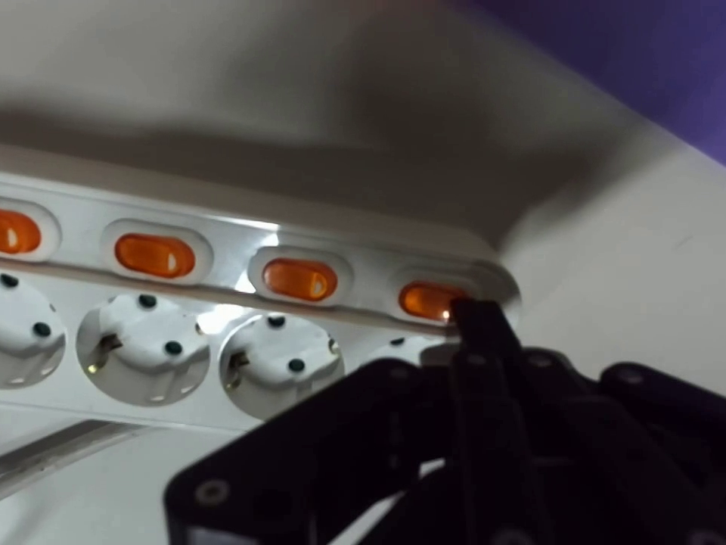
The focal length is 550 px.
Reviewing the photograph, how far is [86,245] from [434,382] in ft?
0.351

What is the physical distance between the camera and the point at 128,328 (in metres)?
0.187

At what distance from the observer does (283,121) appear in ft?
0.605

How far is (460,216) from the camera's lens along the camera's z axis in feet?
0.660

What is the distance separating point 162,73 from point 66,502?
183mm

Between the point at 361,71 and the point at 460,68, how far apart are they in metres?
0.032

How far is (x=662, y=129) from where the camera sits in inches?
7.61

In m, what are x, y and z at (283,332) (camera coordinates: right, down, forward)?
(-0.027, 0.021, 0.190)

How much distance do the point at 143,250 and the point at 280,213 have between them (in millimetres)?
41

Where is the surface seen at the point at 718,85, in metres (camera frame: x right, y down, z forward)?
(0.123, -0.064, 0.188)

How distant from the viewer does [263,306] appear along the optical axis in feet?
0.559

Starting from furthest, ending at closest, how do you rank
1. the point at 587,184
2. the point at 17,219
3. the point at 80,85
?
the point at 587,184
the point at 80,85
the point at 17,219

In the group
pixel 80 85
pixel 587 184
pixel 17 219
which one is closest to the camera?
pixel 17 219

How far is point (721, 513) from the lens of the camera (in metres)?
0.072

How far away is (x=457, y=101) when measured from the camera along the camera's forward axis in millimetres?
185

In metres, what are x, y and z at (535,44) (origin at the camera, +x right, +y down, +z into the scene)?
(0.056, -0.074, 0.180)

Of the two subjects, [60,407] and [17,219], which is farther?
[60,407]

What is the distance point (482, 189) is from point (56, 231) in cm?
13.6

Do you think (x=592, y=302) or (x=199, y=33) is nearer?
(x=199, y=33)

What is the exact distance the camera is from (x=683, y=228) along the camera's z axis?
20.9 centimetres

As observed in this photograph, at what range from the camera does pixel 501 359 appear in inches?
5.17

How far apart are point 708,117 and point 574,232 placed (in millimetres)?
60
